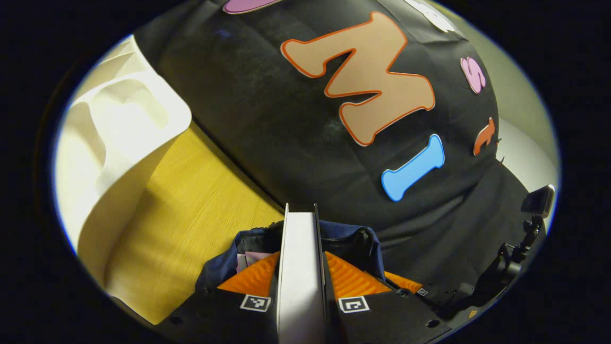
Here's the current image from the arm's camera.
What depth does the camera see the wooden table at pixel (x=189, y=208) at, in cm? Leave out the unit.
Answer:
26.5
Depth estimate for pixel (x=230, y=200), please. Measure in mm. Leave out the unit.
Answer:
382
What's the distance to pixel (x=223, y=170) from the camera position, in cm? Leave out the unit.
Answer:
41.8
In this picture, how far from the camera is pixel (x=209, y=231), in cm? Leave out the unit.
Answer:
27.3
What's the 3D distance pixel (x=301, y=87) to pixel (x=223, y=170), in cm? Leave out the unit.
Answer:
30.4
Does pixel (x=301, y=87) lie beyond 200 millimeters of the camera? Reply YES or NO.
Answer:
YES
